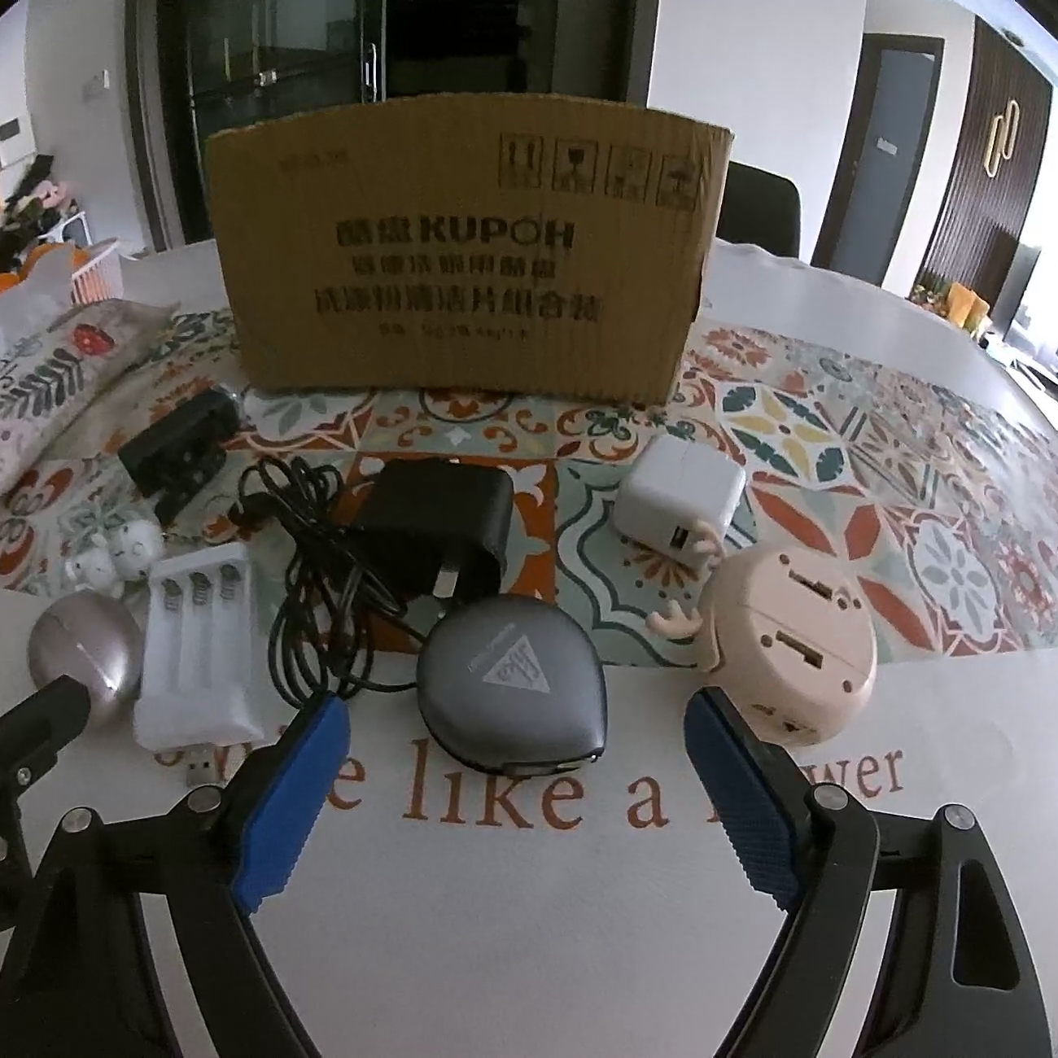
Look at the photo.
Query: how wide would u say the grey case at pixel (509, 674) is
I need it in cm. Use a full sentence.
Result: In reality, the grey case at pixel (509, 674) is 5.2 centimeters wide.
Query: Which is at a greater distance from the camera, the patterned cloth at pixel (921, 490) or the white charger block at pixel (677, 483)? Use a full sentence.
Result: Of the patterned cloth at pixel (921, 490) and the white charger block at pixel (677, 483), the camera is farther from the patterned cloth.
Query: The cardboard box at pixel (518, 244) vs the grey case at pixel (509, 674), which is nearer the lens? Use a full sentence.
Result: Weighing the cardboard box at pixel (518, 244) against the grey case at pixel (509, 674) for camera distance, the nearer is the grey case.
